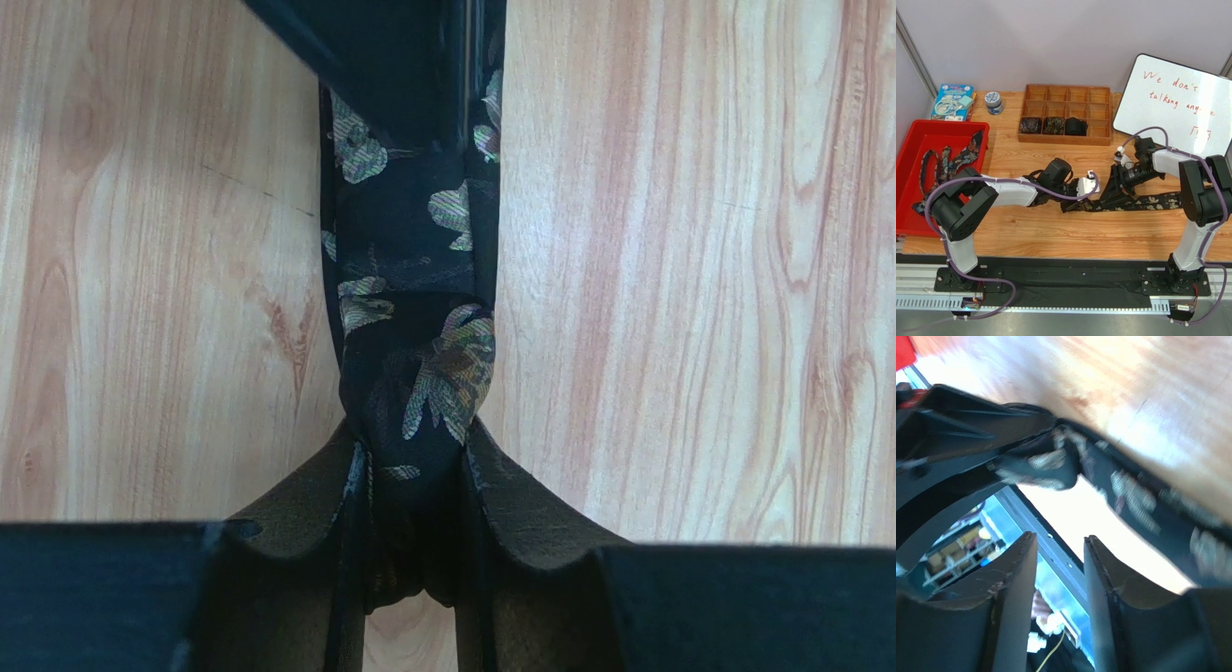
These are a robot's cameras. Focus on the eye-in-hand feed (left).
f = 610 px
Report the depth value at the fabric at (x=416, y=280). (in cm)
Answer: 14.6 cm.
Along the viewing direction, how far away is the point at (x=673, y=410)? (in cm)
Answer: 15.8 cm.
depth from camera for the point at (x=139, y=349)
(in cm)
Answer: 15.1 cm.
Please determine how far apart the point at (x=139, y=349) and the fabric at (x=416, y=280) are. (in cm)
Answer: 7.3 cm.
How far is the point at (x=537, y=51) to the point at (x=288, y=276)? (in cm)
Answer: 8.7 cm.
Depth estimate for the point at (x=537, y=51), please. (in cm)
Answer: 15.9 cm.
